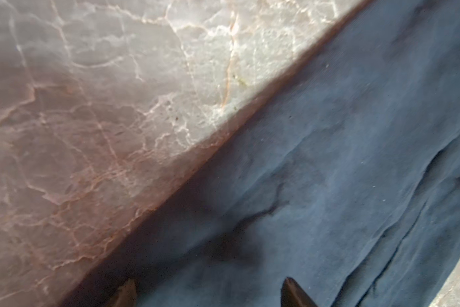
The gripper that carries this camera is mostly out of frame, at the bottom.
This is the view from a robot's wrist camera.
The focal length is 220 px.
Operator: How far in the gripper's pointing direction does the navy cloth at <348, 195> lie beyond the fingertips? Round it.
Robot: 5 cm from the fingertips.
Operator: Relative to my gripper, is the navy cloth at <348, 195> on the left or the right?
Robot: It's right for the navy cloth at <348, 195>.
